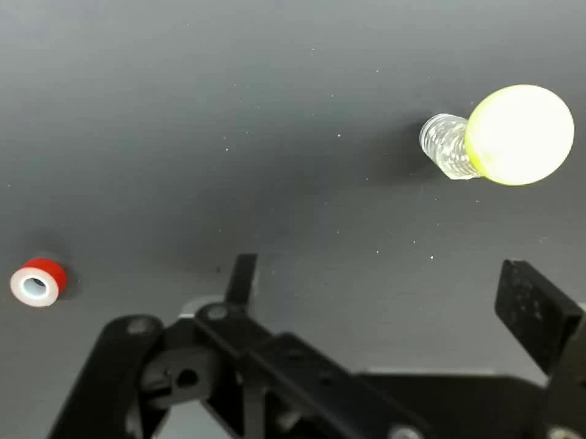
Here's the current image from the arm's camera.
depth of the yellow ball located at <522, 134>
32.6 centimeters

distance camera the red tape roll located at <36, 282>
51.5 centimeters

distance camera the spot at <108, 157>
47.7 centimeters

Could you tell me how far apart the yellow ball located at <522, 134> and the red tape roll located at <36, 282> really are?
51.5 centimeters

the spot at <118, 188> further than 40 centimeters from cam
yes

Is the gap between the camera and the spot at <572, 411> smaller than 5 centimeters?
no

